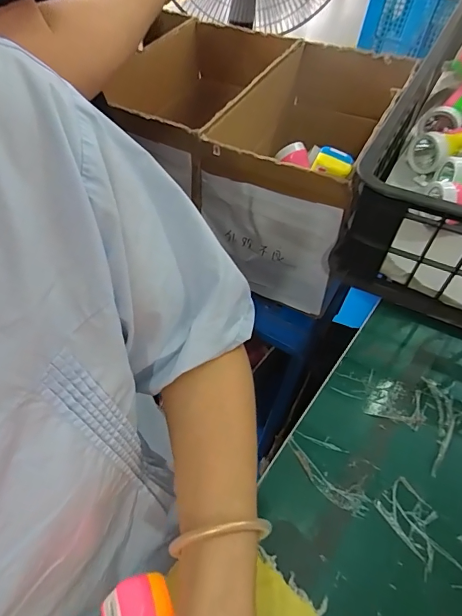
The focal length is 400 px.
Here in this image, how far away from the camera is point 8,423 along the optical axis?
0.593 ft

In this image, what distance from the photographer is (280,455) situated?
1.188 ft

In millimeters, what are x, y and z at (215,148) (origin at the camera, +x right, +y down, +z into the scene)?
(-26, -211, 530)

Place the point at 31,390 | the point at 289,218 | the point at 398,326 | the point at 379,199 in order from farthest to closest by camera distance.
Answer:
the point at 289,218
the point at 398,326
the point at 379,199
the point at 31,390

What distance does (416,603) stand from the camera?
30.3 cm

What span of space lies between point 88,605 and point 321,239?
1.550 feet

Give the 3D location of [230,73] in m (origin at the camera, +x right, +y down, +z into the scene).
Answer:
(-0.010, -0.477, 0.821)

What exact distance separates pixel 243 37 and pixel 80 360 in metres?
0.765

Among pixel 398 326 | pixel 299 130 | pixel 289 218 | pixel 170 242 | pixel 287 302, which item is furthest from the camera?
pixel 299 130

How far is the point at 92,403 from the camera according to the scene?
0.222 metres

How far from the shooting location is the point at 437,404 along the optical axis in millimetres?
400

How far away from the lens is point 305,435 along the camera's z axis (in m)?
0.375

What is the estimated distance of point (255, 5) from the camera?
35.44 inches

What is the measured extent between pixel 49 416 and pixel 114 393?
0.042 m

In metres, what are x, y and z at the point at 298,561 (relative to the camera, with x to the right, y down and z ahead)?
(0.048, 0.193, 0.312)

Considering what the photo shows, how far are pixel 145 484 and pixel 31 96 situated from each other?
285 millimetres

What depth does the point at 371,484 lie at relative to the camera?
352mm

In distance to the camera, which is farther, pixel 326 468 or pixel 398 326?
pixel 398 326

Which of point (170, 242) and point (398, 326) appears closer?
point (170, 242)

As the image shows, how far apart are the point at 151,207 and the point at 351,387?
0.875 ft

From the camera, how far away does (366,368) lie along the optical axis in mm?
421

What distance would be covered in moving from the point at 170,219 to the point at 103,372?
112 millimetres
